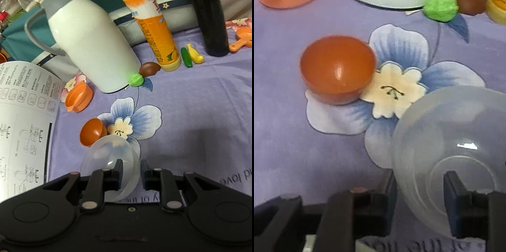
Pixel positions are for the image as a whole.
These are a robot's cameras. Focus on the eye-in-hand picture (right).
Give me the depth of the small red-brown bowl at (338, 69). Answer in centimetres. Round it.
around 27 cm
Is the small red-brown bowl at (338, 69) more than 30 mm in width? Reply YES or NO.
YES
